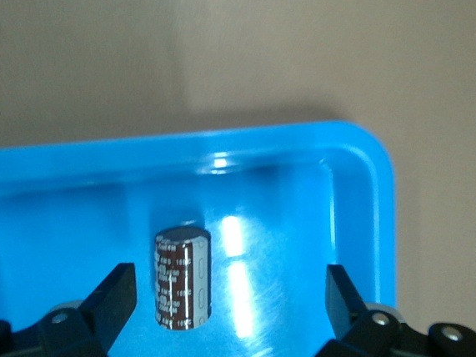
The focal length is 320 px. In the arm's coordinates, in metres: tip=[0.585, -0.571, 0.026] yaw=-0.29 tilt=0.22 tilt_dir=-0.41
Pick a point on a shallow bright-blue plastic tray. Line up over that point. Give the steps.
Shallow bright-blue plastic tray: at (365, 158)
Spot straight below the gripper: (222, 258)
Error right in the picture ≈ 0.075 m
Error up in the picture ≈ 0.061 m
Picture right, in the arm's axes = (cos(yaw), sin(yaw)) = (cos(-0.29), sin(-0.29)) = (0.958, -0.286)
Picture up, in the arm's axes = (-sin(yaw), cos(yaw)) = (0.286, 0.958)
Move = error right × picture right + error up × picture up = 0.075 × (0.958, -0.286) + 0.061 × (0.286, 0.958) = (0.089, 0.037) m
Goal = tip + move = (0.585, -0.571) + (0.089, 0.037) = (0.674, -0.534) m
Length of the move = √(0.089² + 0.037²) = 0.096 m
Lined up already (within 0.02 m)? 0.096 ≥ 0.02, so no
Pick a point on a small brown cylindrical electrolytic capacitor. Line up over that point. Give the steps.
Small brown cylindrical electrolytic capacitor: at (182, 277)
Spot straight below the gripper: (222, 258)
Error right in the picture ≈ -0.024 m
Error up in the picture ≈ 0.005 m (measured in the arm's xy plane; from this camera angle, the point appears below the landing spot)
Picture right, in the arm's axes = (cos(yaw), sin(yaw)) = (cos(-0.29), sin(-0.29)) = (0.958, -0.286)
Picture up, in the arm's axes = (-sin(yaw), cos(yaw)) = (0.286, 0.958)
Move = error right × picture right + error up × picture up = -0.024 × (0.958, -0.286) + 0.005 × (0.286, 0.958) = (-0.022, 0.012) m
Goal = tip + move = (0.585, -0.571) + (-0.022, 0.012) = (0.563, -0.559) m
Length of the move = √((-0.022)² + 0.012²) = 0.025 m
Lined up already (within 0.02 m)? 0.025 ≥ 0.02, so no
